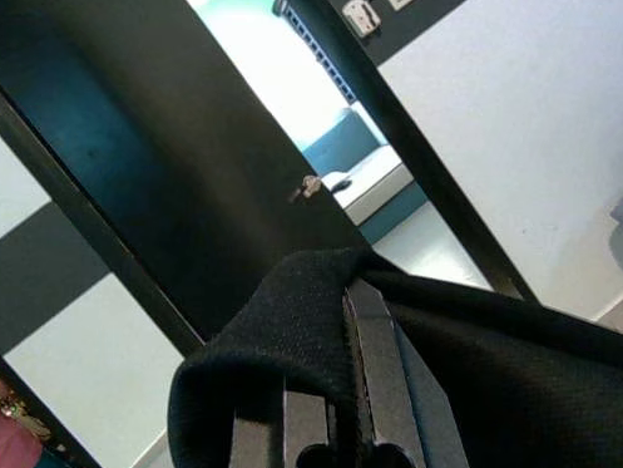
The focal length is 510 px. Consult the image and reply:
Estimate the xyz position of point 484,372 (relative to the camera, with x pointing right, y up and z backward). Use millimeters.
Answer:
(34, -27, -103)

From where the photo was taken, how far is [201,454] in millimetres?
83

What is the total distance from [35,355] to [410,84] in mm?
1078

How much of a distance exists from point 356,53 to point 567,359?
1183 millimetres

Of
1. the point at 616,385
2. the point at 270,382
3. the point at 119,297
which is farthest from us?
the point at 119,297

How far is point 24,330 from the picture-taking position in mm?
1116

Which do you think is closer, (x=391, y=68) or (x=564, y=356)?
(x=564, y=356)

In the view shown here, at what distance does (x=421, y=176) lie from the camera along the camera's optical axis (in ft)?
4.313

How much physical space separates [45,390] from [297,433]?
1286 mm

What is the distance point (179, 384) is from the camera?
80 mm

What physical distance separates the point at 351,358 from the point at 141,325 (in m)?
1.198

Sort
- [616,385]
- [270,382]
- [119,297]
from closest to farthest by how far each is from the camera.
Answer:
[270,382]
[616,385]
[119,297]

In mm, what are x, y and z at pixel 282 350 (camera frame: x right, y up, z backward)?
(-5, -18, -78)

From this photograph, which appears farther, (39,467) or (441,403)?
(39,467)

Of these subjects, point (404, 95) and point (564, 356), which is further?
point (404, 95)

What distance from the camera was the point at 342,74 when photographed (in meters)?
1.272

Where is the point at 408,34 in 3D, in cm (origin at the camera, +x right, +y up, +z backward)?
(22.6, 47.1, -119.8)

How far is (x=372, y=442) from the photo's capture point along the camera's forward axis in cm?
6.6

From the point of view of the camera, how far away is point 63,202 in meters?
1.162

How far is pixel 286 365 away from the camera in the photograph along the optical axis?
7.5 cm

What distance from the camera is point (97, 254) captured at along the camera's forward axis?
1.170m

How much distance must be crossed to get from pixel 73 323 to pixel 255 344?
1216mm
